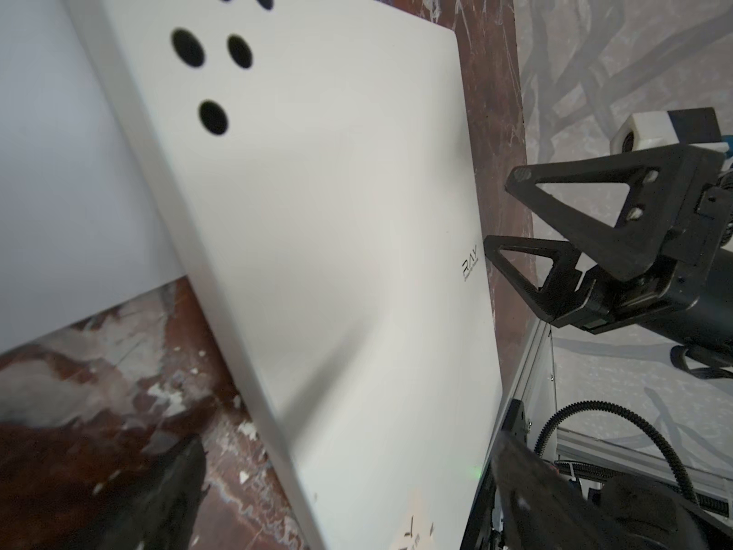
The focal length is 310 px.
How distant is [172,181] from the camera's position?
76mm

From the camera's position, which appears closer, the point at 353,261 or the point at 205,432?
the point at 205,432

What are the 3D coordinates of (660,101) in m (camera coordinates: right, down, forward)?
(0.323, -0.179, 0.359)

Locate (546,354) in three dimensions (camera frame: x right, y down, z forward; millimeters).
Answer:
(283, 117, 508)

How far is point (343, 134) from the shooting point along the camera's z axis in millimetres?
125

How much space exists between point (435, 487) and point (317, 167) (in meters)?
0.194

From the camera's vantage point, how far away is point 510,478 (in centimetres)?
8.6

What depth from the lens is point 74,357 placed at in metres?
0.068

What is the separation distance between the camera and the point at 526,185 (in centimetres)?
18.4

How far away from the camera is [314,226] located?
112 mm

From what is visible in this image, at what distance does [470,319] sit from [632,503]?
176 millimetres

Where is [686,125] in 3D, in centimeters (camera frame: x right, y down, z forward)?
(20.7, -9.1, 21.3)

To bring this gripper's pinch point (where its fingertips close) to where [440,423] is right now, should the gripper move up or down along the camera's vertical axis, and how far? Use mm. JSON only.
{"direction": "down", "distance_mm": 41}

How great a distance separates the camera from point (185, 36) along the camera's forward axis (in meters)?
0.077

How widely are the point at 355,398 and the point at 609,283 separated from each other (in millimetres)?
183

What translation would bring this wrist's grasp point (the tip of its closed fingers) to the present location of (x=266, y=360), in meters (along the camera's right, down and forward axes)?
(-0.026, -0.025, 0.003)

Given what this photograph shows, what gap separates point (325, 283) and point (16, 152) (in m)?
0.086

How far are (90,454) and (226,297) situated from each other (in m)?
0.047

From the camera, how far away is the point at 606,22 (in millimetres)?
354

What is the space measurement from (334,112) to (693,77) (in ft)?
1.426

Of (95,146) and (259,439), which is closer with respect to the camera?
(95,146)

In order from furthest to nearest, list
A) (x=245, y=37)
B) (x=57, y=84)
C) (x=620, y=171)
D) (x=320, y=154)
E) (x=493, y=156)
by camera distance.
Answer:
(x=493, y=156), (x=620, y=171), (x=320, y=154), (x=245, y=37), (x=57, y=84)

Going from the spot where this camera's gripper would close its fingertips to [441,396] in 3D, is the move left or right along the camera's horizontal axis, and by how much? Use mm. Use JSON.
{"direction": "right", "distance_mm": 55}

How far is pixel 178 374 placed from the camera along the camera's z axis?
86 millimetres

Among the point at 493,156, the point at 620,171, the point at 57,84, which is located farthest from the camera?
the point at 493,156

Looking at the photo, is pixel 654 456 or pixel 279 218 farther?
pixel 654 456

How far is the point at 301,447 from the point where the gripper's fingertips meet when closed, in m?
0.023
